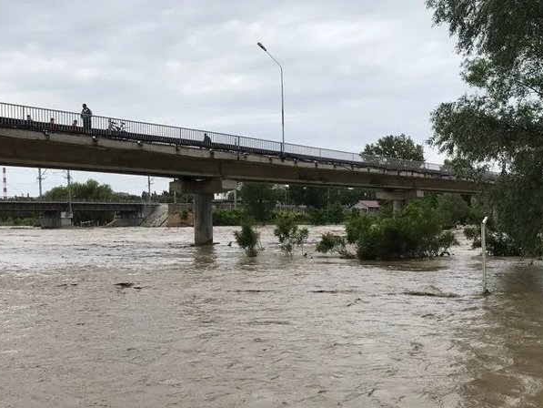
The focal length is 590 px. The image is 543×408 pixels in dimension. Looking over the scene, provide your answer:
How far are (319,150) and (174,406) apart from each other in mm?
46405

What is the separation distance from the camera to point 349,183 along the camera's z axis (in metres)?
56.9

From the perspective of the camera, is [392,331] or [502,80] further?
[502,80]

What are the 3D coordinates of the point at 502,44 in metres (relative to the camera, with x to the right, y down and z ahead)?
(5.95, -4.11, 14.88)

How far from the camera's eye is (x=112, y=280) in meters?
19.6

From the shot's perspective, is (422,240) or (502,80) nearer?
(502,80)

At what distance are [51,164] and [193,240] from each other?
19.0m

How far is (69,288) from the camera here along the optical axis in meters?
17.7

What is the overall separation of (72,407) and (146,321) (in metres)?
5.31

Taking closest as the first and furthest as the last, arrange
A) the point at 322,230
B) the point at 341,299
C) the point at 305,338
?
the point at 305,338 < the point at 341,299 < the point at 322,230

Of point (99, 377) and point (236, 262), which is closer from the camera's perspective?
point (99, 377)

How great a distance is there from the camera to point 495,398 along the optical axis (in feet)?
19.8

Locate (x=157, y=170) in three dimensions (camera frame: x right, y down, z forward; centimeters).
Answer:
(-761, -223, 4010)

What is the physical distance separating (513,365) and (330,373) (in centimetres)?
237

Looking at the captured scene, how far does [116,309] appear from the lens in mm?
13132

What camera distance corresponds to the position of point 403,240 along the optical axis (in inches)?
1084

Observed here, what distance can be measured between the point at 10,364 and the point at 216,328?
349 cm

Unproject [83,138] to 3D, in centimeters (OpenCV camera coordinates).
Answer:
(-1053, -365, 3373)

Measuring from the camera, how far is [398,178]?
200 ft

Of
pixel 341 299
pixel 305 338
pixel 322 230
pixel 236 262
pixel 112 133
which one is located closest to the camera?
pixel 305 338

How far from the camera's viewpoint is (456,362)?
25.1 feet

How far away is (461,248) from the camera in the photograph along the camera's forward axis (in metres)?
35.7

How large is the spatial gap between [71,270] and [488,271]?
1641 centimetres
